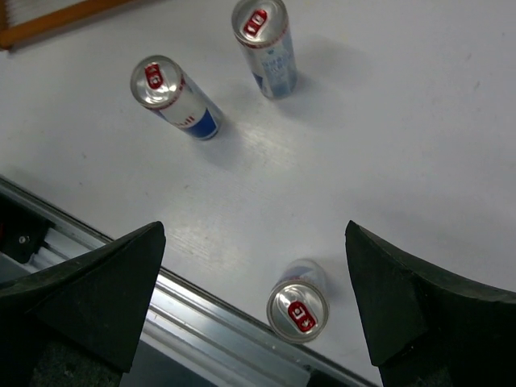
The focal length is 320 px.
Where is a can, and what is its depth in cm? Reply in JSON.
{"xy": [259, 20], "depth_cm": 28.5}
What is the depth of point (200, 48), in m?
0.437
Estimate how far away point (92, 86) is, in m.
0.461
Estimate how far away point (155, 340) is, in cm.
41.0
